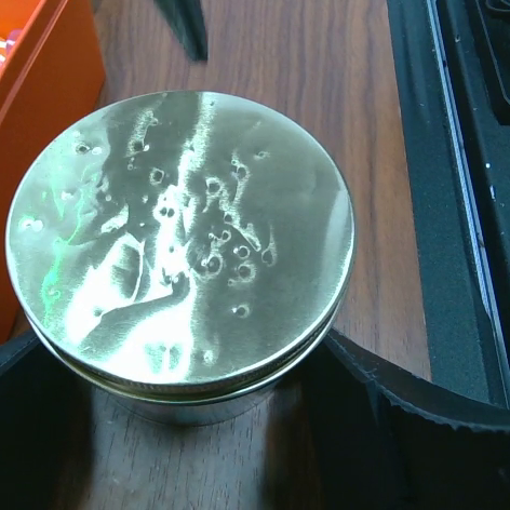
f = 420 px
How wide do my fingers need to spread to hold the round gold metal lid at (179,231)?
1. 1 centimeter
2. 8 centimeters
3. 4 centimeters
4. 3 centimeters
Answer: 2. 8 centimeters
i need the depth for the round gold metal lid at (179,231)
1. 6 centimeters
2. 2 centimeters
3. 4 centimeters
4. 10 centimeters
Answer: 4. 10 centimeters
